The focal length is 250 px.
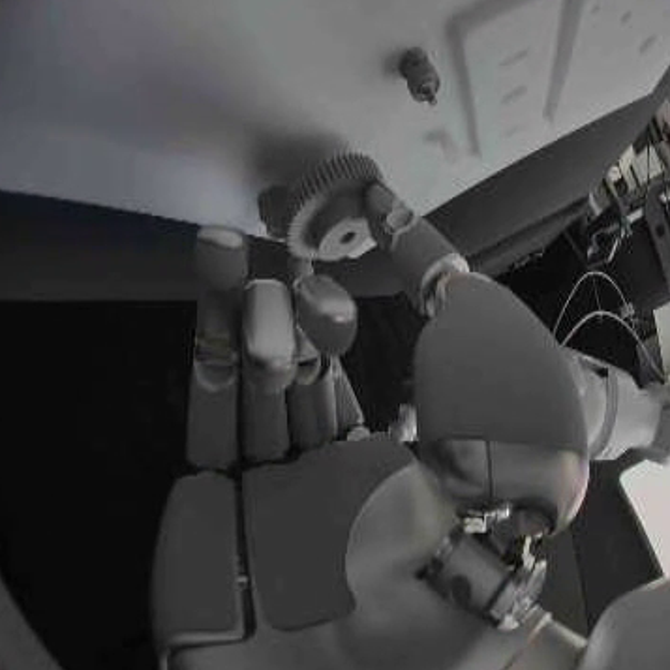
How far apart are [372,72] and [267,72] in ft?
0.144

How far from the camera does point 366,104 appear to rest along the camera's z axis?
0.321 feet

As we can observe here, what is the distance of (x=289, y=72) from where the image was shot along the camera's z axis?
74 mm

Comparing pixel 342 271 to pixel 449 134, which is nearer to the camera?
pixel 449 134

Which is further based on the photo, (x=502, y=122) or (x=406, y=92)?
(x=502, y=122)

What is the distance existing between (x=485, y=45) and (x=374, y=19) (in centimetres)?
5.2

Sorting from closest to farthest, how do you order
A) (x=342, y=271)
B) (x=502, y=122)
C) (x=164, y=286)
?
(x=502, y=122)
(x=164, y=286)
(x=342, y=271)

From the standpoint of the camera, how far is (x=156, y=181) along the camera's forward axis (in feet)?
0.323

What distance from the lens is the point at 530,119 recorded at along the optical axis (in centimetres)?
11.5

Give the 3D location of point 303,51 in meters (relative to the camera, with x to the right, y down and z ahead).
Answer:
(-0.015, -0.080, 0.067)

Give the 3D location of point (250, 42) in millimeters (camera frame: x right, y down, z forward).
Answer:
(-32, -76, 59)

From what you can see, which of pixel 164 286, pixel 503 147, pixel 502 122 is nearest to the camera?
pixel 502 122

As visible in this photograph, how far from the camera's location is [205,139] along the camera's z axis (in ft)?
0.295

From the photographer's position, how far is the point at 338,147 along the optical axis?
0.398ft

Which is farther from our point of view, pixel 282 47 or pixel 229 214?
pixel 229 214

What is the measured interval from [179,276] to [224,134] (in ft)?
0.470

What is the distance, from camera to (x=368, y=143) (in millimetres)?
124

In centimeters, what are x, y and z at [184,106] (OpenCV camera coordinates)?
(-6.0, -6.6, 7.1)

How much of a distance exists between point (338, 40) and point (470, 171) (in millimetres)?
166

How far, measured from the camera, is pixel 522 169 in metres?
0.204

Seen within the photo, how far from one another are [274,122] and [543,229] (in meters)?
0.952

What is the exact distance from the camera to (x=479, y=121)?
0.112 meters

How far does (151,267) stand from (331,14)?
0.189 metres
